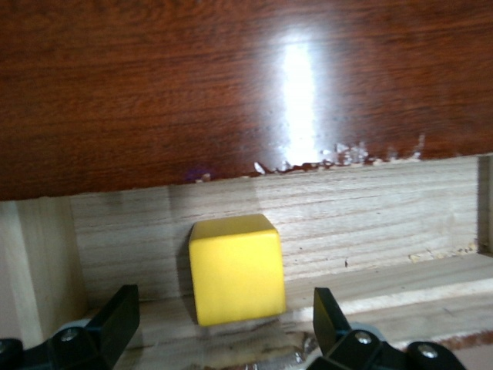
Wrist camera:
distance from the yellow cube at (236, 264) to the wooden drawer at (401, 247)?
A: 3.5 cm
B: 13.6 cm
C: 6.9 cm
B
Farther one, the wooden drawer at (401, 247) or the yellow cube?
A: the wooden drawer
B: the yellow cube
A
